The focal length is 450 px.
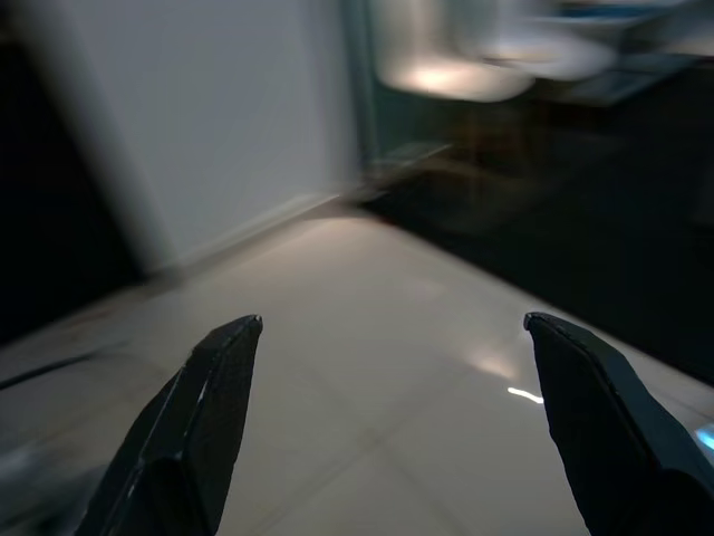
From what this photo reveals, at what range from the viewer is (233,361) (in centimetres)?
9.1

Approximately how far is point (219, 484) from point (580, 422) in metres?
0.07

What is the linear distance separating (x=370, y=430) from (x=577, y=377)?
0.85 metres

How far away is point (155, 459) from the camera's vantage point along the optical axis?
0.218ft

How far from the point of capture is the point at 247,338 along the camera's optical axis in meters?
0.10

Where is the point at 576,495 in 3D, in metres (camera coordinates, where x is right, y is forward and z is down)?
(0.041, 0.084, 0.044)

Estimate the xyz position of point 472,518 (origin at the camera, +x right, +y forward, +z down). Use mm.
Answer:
(206, 797, 455)

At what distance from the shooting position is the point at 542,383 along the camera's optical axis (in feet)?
0.34

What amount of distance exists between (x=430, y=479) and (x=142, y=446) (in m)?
0.88

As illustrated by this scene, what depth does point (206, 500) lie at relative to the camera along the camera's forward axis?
74mm

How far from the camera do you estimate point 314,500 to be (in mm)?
831

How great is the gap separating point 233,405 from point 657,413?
0.248 ft

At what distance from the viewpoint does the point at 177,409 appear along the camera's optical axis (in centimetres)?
7.4

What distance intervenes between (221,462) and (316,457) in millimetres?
853

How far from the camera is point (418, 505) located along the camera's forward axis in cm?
82.0

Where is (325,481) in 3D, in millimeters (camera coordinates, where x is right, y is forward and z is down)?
(-59, 845, 412)

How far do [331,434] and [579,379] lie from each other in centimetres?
85.9

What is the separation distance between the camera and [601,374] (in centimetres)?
7.9

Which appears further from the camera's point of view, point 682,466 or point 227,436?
point 227,436
